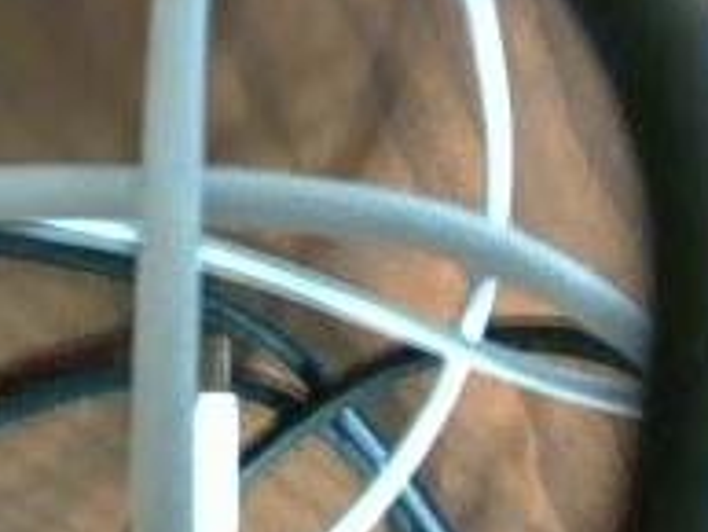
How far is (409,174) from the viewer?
181 mm

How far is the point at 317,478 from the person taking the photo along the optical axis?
0.186 metres

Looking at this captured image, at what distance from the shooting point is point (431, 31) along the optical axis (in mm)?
173

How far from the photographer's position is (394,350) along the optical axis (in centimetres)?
18.4

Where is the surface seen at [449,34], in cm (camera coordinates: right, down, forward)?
(1.3, -3.3, 17.6)

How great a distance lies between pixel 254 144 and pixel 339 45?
0.018 metres

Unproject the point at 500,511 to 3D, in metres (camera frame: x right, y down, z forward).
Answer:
(0.027, 0.047, 0.234)

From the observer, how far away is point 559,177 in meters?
0.208

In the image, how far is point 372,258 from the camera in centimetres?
17.8

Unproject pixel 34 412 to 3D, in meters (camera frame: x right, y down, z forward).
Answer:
(-0.039, 0.018, 0.142)

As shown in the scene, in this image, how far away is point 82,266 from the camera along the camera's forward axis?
139 mm

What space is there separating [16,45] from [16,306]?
3.1 cm

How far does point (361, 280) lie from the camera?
177mm

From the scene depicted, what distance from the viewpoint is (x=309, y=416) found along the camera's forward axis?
0.172 metres
